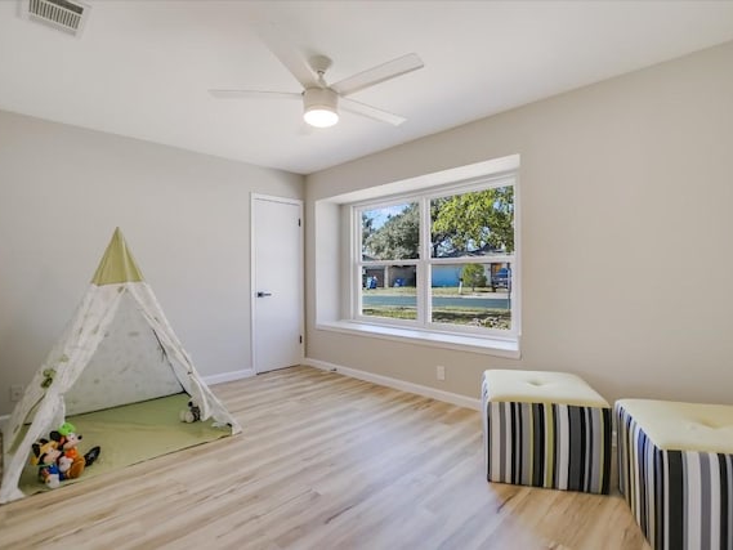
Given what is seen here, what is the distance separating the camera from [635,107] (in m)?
2.42

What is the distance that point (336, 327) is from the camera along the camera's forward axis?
4.57 metres

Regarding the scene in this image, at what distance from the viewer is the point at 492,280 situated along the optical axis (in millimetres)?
3660

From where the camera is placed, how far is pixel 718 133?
2151 millimetres

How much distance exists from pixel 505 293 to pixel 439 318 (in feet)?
2.65

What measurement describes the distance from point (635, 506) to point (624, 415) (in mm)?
411

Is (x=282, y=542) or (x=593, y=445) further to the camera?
(x=593, y=445)

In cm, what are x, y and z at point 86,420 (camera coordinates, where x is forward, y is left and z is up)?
(313, 226, -118)

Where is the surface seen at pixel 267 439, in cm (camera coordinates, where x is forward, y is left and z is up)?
(275, 71, -119)

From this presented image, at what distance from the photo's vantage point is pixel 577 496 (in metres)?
2.02

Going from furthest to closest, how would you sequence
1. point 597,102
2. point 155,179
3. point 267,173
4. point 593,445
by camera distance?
point 267,173 → point 155,179 → point 597,102 → point 593,445

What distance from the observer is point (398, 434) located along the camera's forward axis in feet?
9.25

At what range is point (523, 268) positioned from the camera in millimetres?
2971

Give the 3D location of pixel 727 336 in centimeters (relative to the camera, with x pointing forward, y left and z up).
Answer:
(213, -205, -35)

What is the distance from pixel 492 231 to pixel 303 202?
247cm

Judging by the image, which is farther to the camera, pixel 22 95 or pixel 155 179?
pixel 155 179

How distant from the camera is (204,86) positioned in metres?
2.63

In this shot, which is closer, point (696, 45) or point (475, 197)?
point (696, 45)

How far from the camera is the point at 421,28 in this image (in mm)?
2009

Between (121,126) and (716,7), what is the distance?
4107 mm

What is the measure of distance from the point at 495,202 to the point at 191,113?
2.76 m

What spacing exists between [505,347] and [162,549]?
2603 mm

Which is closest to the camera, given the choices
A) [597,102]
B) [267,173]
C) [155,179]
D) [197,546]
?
[197,546]
